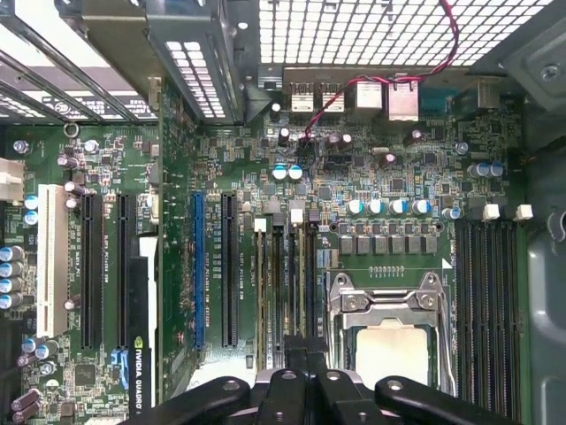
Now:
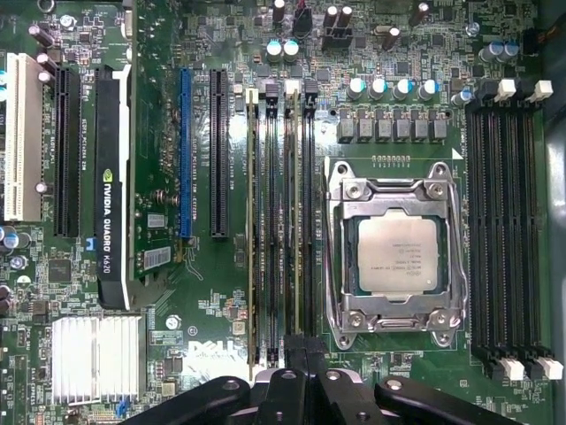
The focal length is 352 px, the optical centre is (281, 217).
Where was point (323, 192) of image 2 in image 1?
[324, 302]
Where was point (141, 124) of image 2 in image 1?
[166, 290]
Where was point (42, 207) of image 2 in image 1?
[68, 317]
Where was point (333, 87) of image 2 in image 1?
[334, 203]
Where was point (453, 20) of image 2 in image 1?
[444, 139]
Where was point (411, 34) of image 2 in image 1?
[406, 153]
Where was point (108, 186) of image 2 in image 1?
[139, 351]
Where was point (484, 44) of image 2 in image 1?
[472, 161]
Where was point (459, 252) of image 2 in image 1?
[447, 354]
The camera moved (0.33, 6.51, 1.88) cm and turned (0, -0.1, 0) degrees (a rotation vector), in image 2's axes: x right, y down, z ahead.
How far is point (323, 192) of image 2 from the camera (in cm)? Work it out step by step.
In image 1: (324, 302)
Lens distortion: small
With the camera's turn undone = (324, 302) rotated by (0, 0.1, 0) degrees = (325, 302)
Disparity in y = 302 - 192 = 110 px
Pixels from centre = 302 - 217 = 85 px
Depth = (focal length * move down - pixels from centre * move ahead) / disparity = (352 * 6.51 - 85 * 1.88) / 110 = (2291.52 - 159.8) / 110 = 2131.72 / 110 = 19.4 cm
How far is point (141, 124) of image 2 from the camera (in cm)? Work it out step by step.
In image 1: (166, 290)
Lens distortion: small
With the camera's turn undone = (166, 290) rotated by (0, 0.1, 0) degrees = (167, 290)
Disparity in y = 290 - 124 = 166 px
Pixels from centre = 290 - 217 = 73 px
Depth = (focal length * move down - pixels from centre * move ahead) / disparity = (352 * 6.51 - 73 * 1.88) / 166 = (2291.52 - 137.24) / 166 = 2154.28 / 166 = 13.0 cm
